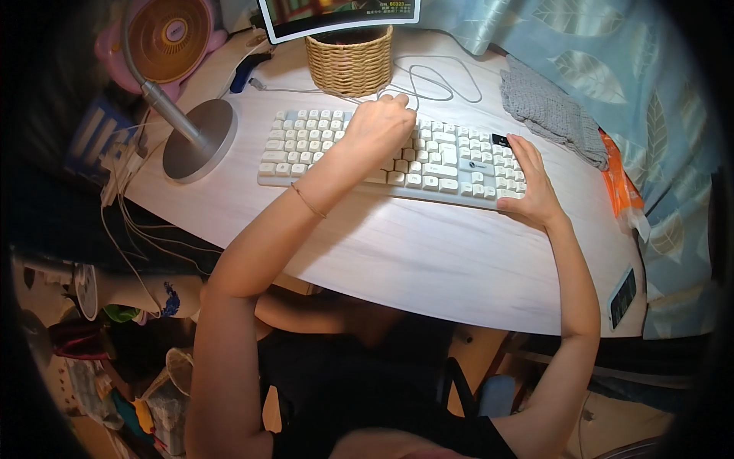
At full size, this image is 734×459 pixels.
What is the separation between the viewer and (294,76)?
38.0cm

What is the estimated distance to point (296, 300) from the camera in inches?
18.99

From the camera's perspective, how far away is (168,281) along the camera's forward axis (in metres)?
0.625

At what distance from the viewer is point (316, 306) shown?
497 mm

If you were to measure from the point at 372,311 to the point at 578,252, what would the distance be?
43.7 centimetres

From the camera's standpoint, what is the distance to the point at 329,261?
0.295m

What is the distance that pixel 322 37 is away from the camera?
1.256ft

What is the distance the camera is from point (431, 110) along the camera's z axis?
350 mm

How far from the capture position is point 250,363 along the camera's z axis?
7.38 inches

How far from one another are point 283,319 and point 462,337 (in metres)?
0.727

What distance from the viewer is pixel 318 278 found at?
11.50 inches

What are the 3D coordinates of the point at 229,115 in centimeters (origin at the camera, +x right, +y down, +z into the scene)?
(-24.9, -19.8, 32.9)

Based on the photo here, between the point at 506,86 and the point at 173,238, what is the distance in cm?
78.7

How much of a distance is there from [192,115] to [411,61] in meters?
0.456

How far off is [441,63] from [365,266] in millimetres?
429

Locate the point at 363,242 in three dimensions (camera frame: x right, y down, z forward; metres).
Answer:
(-0.007, 0.020, 0.300)

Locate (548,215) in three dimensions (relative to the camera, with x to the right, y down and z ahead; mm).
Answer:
(263, -17, 271)
